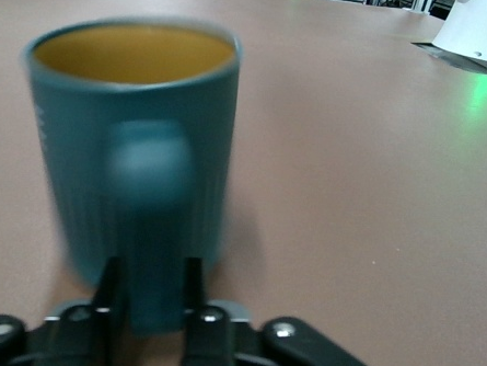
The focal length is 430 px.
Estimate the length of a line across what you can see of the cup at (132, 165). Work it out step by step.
Real size ≈ 12.2 cm
Endpoints: (132, 19), (132, 330)
Apparent size = 330 − 19 = 311 px
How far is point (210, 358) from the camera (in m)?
0.092
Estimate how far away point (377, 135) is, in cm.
35.9
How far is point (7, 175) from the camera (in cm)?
24.2
